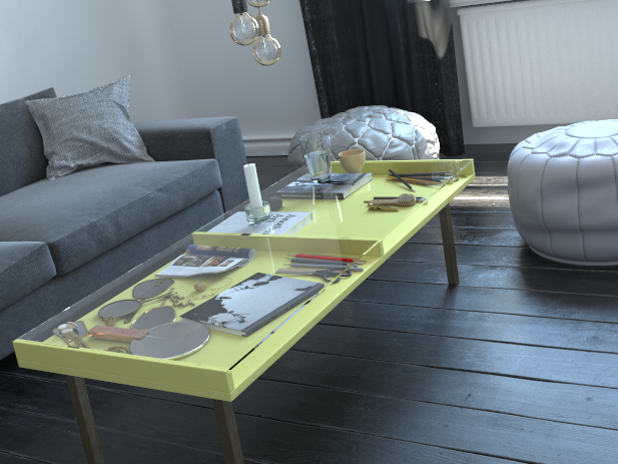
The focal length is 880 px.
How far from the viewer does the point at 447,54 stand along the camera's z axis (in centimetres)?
416

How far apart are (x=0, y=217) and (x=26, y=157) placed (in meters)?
0.57

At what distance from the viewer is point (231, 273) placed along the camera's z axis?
11.1 m

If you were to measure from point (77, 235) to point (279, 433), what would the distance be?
111 centimetres

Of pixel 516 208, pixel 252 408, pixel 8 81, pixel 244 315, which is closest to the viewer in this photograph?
pixel 252 408

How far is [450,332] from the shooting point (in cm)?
260

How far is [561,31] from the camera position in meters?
4.04

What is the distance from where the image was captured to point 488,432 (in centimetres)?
209

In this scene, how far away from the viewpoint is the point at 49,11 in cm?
431

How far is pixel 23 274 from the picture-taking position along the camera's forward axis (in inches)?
107

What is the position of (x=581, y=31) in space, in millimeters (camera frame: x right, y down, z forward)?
(1232, -908, 3998)

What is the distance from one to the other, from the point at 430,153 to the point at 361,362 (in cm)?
151

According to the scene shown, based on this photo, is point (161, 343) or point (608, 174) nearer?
point (608, 174)

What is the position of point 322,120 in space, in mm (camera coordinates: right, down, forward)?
(59, -510, 4022)

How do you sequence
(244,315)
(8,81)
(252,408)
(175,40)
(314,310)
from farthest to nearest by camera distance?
(244,315) > (175,40) > (8,81) > (252,408) > (314,310)

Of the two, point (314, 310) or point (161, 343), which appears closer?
point (314, 310)

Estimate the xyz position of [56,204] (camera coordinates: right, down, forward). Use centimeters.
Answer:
(-91, -10, 315)

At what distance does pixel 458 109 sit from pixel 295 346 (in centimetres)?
200

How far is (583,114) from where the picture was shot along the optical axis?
4133mm

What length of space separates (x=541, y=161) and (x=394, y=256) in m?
0.66

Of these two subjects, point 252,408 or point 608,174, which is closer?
point 252,408

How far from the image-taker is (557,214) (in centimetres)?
283

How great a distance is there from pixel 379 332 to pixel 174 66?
2.97 metres
